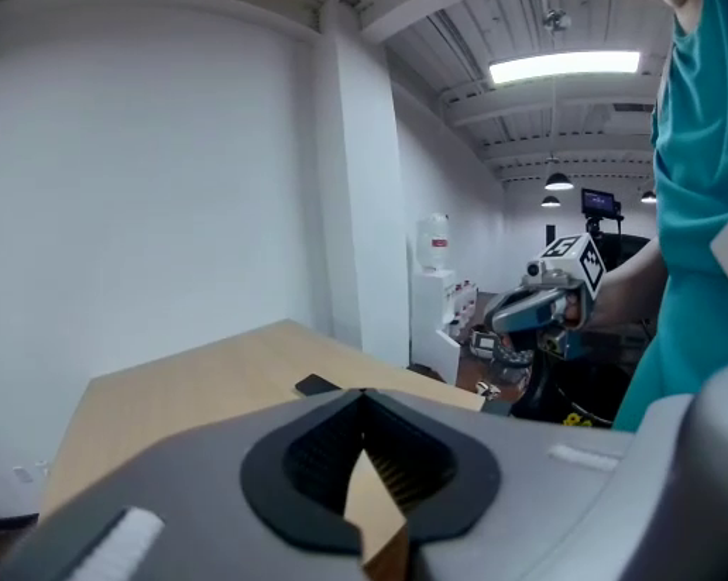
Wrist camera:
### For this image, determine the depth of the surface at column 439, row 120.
2044 mm.

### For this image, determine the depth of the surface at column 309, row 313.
1204 mm.

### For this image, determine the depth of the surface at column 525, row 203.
4477 mm.

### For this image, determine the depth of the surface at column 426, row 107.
1802 mm.

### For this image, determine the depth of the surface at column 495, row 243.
4552 mm.

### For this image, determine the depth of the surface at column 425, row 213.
2101 mm.

